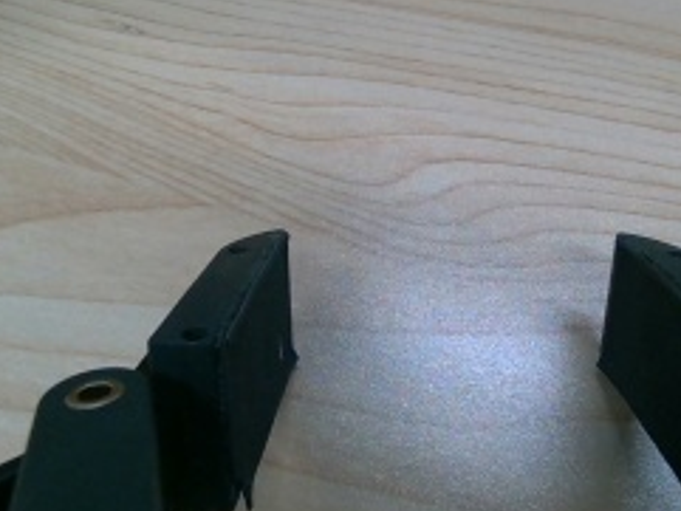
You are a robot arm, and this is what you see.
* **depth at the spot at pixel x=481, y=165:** 12.8cm.
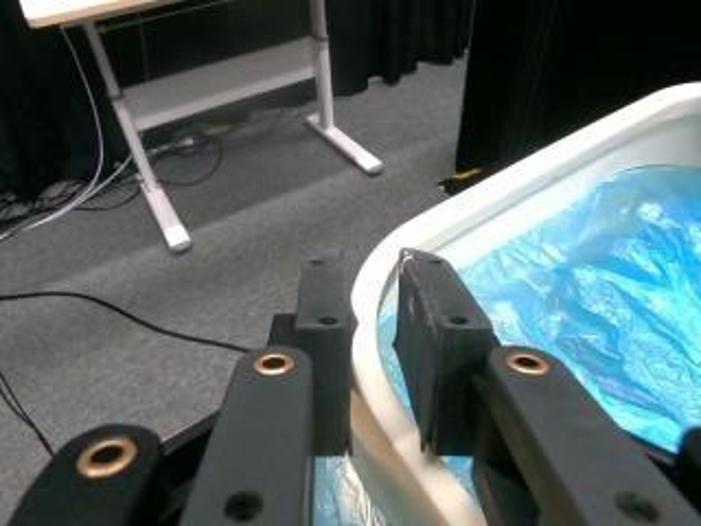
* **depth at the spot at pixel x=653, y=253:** 14.3cm.
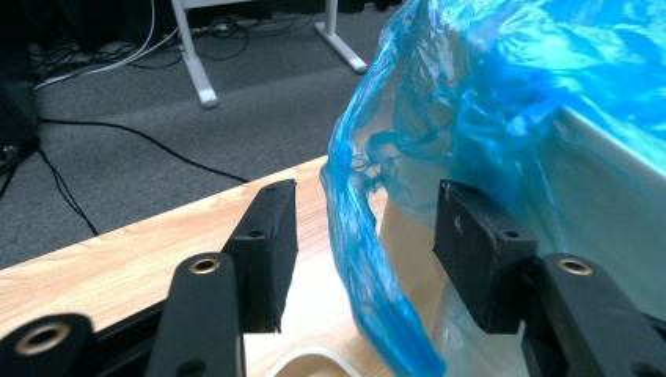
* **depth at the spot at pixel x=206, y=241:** 37.0cm.
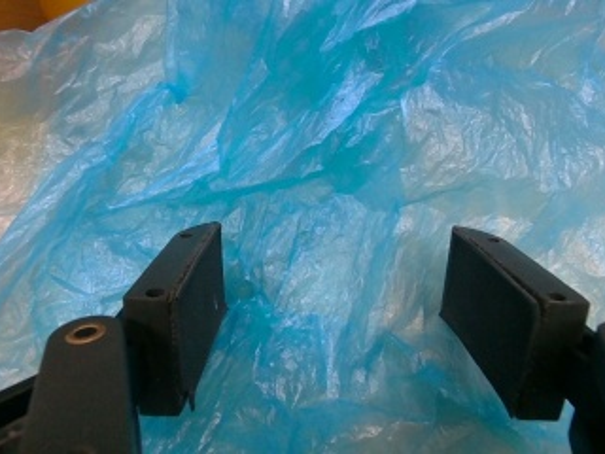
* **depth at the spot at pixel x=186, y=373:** 6.9cm.
